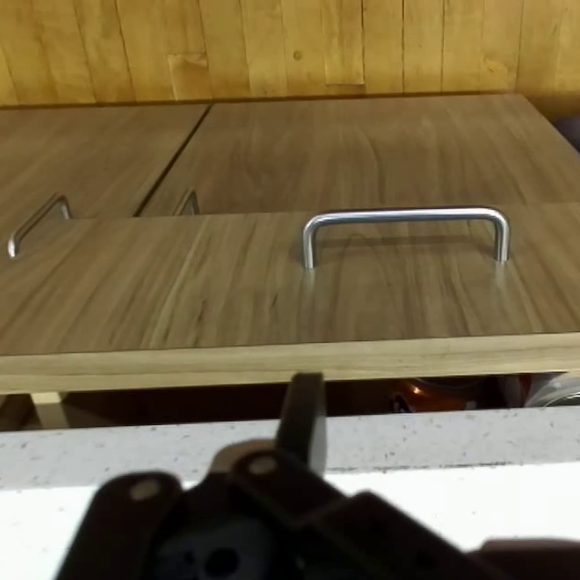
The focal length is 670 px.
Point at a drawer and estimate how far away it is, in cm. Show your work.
Pixel: (285, 156)
Edge pixels: (176, 160), (570, 146)
Apparent size = √((570 − 176)² + (160 − 146)²) = 394 px
Physical size ≈ 42.7 cm
Depth = focal length × physical size ÷ apparent size = 670 × 42.7 ÷ 394 = 72.6 cm
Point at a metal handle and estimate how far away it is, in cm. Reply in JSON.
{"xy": [435, 212], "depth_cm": 33.8}
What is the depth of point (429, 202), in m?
0.588
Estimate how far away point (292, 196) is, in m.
0.620
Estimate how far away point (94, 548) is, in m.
0.091
